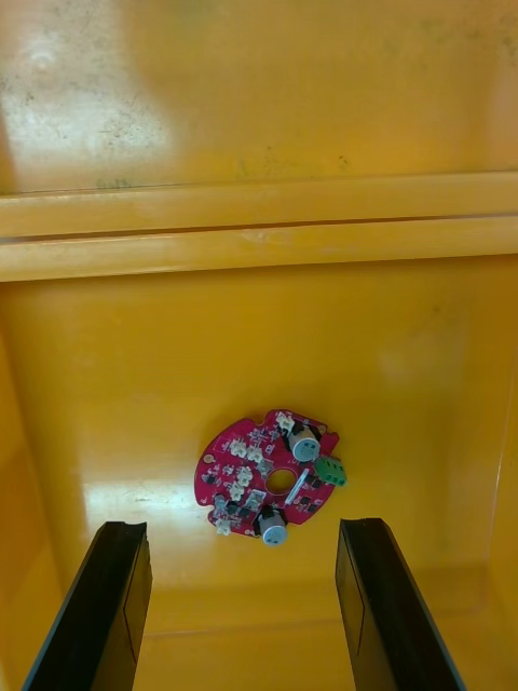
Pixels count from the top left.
(1) Estimate the distance from the camera to the round red circuit board at (269, 482). Give it in cm. Answer in JSON.
Solution: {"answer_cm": 26.6}
(2) Distance of the spot at pixel (39, 46) from the lens (cm)? Answer in JSON.
Solution: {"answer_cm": 19.8}
(3) Which is nearer in depth, the spot at pixel (370, 248) or the spot at pixel (27, 456)? Answer in JSON.
Solution: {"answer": "spot at pixel (370, 248)"}
(4) Distance of the spot at pixel (491, 118) from the lens (cm)? Answer in JSON.
Solution: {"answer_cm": 21.5}
(5) What's the camera's distance to the spot at pixel (75, 174) (cm)? Answer in JSON.
Solution: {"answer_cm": 21.5}
